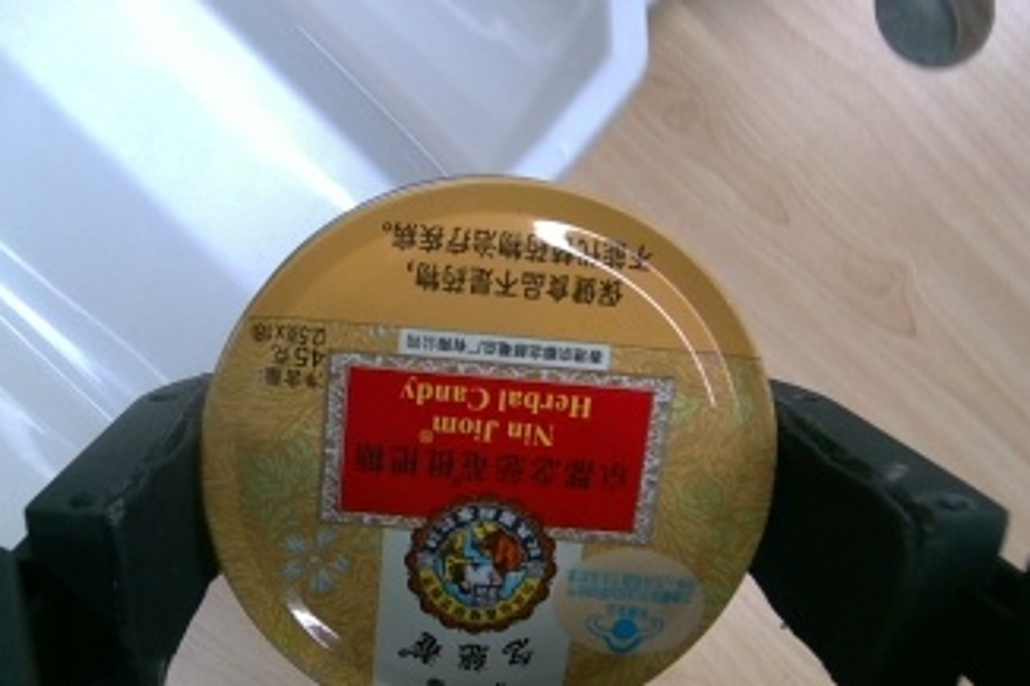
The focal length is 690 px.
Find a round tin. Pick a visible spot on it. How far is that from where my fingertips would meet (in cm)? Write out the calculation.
Where the fingertips would meet: at (473, 419), depth ~ 11.2 cm
Round tin: at (488, 444), depth ~ 8.0 cm
Forward = object depth - fingertip depth = 8.0 - 11.2 = -3.2 cm
Right of the fingertips ~ -0.1 cm
Down from the fingertips ~ 0.1 cm
Total distance = sqrt(forward**2 + right**2 + down**2) = sqrt((-3.2)**2 + (-0.1)**2 + 0.1**2) = 3.2 cm
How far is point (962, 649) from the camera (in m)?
0.067
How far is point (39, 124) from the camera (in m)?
0.241
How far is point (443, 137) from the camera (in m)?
0.252
